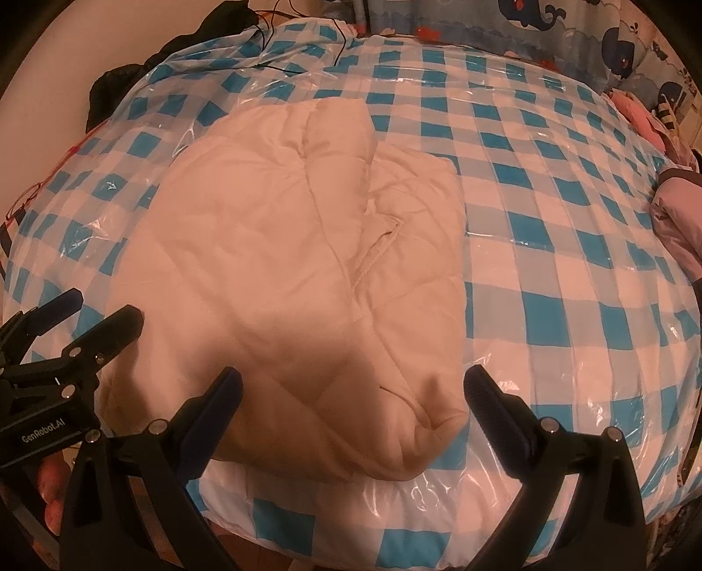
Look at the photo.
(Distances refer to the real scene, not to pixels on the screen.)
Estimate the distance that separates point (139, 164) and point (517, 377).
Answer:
About 628 mm.
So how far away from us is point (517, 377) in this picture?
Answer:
The camera is 195 mm from point (517, 377).
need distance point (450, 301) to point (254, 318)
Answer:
Approximately 121 mm.
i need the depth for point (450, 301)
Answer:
Approximately 170 mm.
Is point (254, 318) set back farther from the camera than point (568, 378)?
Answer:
no
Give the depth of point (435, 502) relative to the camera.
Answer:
Point (435, 502) sits about 156 mm away.
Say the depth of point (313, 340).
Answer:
The camera is 124 mm from point (313, 340).
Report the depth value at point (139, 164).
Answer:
It's roughly 332 mm from the lens.
